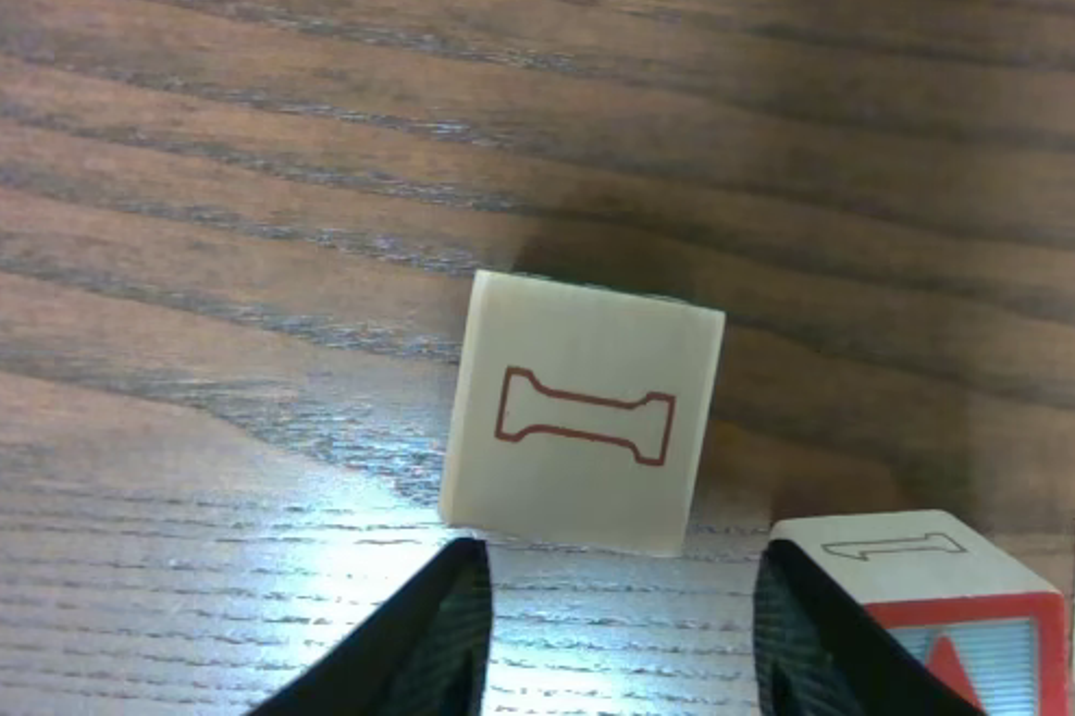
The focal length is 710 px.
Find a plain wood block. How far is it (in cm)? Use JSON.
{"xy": [590, 360], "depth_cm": 8.0}
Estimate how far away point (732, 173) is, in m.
0.109
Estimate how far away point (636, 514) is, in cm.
8.2
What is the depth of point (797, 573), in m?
0.081
